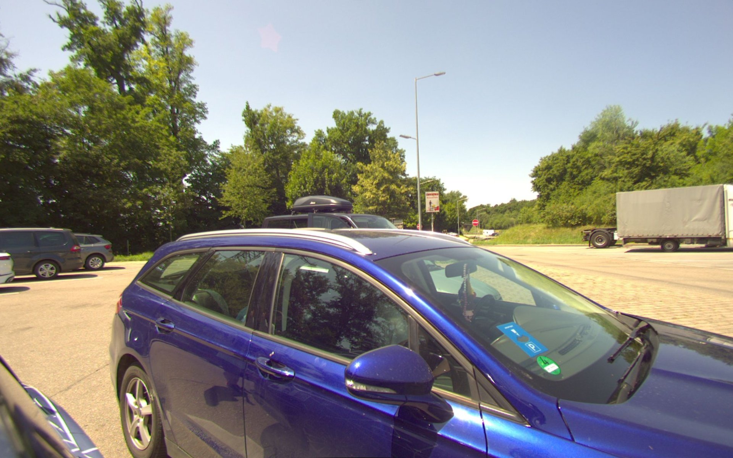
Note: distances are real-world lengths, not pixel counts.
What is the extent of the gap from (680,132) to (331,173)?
36.9 m

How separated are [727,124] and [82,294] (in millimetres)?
49954

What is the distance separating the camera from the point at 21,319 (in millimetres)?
6803

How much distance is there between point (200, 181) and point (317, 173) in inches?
487

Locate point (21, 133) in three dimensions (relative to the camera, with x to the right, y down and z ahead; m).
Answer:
(-19.33, -5.20, 21.72)

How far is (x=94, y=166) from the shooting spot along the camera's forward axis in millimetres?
29093

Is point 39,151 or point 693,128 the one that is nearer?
point 39,151

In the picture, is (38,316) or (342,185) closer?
(38,316)

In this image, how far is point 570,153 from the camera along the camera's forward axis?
47.5 metres

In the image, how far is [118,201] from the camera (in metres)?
24.6

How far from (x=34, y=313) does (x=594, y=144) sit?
50.0 meters

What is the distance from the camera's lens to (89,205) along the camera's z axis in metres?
24.2

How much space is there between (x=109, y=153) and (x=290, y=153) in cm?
2607

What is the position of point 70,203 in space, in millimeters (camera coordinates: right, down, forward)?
(-17850, -1470, 23399)

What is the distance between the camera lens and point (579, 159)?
46.4 m

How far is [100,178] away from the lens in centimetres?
2639

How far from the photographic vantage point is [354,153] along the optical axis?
70777 millimetres

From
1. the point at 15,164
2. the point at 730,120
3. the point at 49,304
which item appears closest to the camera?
the point at 49,304

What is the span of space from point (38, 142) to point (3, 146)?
3760mm

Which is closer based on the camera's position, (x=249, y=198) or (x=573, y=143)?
(x=249, y=198)

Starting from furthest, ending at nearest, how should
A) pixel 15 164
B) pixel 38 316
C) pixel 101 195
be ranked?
pixel 101 195 → pixel 15 164 → pixel 38 316

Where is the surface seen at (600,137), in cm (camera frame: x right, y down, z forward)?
(2688, -979, 4266)

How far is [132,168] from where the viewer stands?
2551cm
